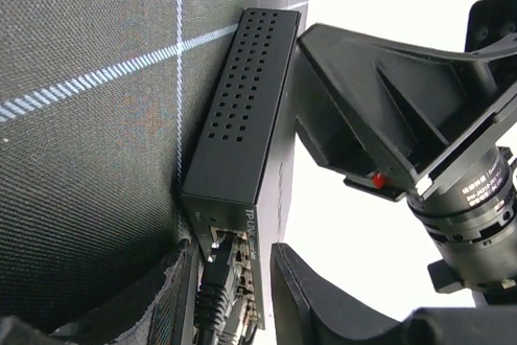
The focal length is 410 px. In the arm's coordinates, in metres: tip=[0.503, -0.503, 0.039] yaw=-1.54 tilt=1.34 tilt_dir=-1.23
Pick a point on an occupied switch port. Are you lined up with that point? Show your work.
Occupied switch port: at (217, 237)
Spot straight below the gripper: (233, 244)
Error right in the image ≈ 0.006 m (measured in the arm's xy plane; from this camera angle, the point appears left of the landing spot)
Error up in the image ≈ -0.002 m
Image right, in the arm's axes = (cos(yaw), sin(yaw)) = (cos(-1.54), sin(-1.54)) = (0.031, -1.000)
Image up, in the arm's axes = (-sin(yaw), cos(yaw)) = (1.000, 0.031)
Move = error right × image right + error up × image up = 0.006 × (0.031, -1.000) + (-0.002) × (1.000, 0.031) = (-0.002, -0.006) m
New position = tip + move = (0.503, -0.503) + (-0.002, -0.006) = (0.501, -0.509) m
Length of the move = √((-0.002)² + (-0.006)²) = 0.006 m
Lined up (within 0.02 m)? 0.006 < 0.02, so yes
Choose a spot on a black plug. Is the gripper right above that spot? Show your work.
Black plug: at (213, 276)
Spot straight below the gripper: (233, 244)
Error right in the image ≈ -0.010 m
Error up in the image ≈ -0.007 m
Image right, in the arm's axes = (cos(yaw), sin(yaw)) = (cos(-1.54), sin(-1.54)) = (0.031, -1.000)
Image up, in the arm's axes = (-sin(yaw), cos(yaw)) = (1.000, 0.031)
Move = error right × image right + error up × image up = -0.010 × (0.031, -1.000) + (-0.007) × (1.000, 0.031) = (-0.007, 0.010) m
New position = tip + move = (0.503, -0.503) + (-0.007, 0.010) = (0.496, -0.493) m
Length of the move = √((-0.007)² + 0.010²) = 0.012 m
Lined up (within 0.02 m)? 0.012 < 0.02, so yes
